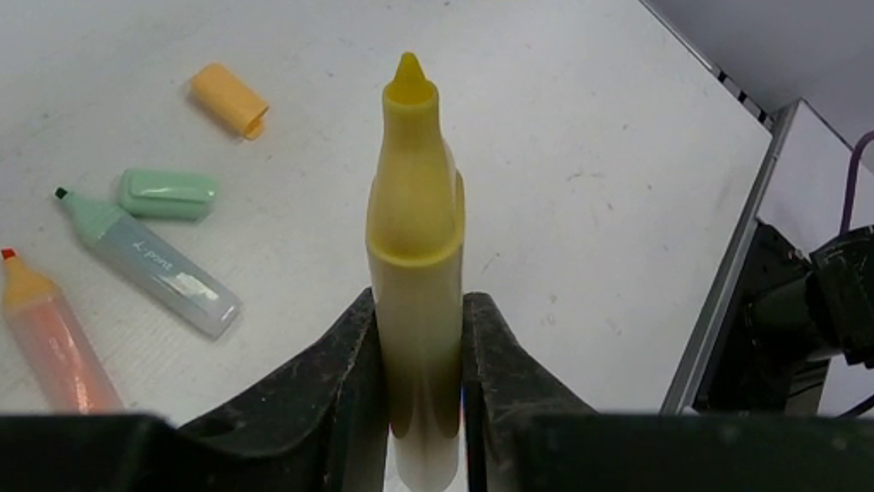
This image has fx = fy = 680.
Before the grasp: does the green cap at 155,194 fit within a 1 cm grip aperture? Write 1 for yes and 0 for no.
0
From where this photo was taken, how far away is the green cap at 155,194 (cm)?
Around 33.6 cm.
